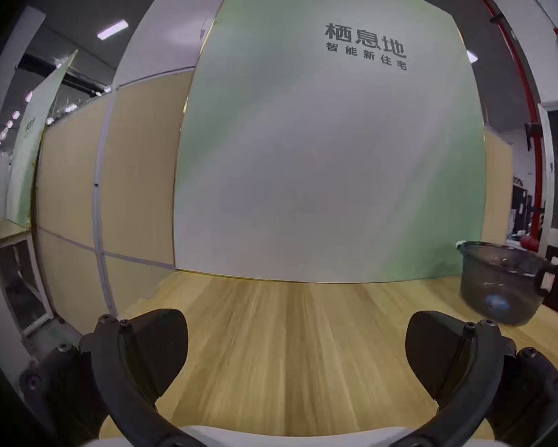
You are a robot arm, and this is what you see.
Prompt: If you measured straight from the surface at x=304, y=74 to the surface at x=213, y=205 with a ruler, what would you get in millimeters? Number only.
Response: 465

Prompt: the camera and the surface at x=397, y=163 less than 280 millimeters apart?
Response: no

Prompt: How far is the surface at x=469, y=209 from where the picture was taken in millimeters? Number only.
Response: 491

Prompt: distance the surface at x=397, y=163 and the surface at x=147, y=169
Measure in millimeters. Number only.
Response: 771

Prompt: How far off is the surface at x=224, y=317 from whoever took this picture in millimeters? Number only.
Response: 372

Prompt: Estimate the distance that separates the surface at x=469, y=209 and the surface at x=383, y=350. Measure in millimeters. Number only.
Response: 635

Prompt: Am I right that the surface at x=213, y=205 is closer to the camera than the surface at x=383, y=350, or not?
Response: no

